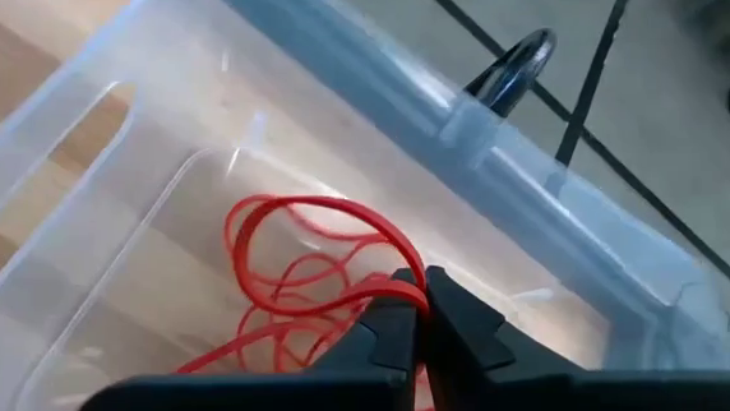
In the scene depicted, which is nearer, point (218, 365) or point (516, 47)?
point (218, 365)

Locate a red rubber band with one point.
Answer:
(301, 250)

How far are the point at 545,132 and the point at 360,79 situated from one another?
5.194 ft

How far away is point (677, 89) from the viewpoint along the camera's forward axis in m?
2.154

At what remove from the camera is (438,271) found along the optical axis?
0.101m

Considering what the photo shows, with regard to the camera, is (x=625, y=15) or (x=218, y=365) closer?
(x=218, y=365)

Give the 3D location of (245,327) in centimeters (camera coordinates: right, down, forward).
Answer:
(-4.2, 4.3, 14.8)

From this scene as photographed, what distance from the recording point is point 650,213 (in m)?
1.718

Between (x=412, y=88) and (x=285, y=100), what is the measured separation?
0.059 m

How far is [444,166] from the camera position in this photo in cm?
19.7

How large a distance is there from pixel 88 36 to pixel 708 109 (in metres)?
2.964

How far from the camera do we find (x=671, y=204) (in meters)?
1.809

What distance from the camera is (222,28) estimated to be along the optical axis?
0.589ft

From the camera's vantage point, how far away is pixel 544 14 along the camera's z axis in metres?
1.831

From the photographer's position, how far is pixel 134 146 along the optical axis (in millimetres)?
151

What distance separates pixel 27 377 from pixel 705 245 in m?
2.385

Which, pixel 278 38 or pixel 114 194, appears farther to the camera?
pixel 278 38

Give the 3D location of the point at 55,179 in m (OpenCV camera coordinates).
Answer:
(-0.101, -0.008, 0.139)
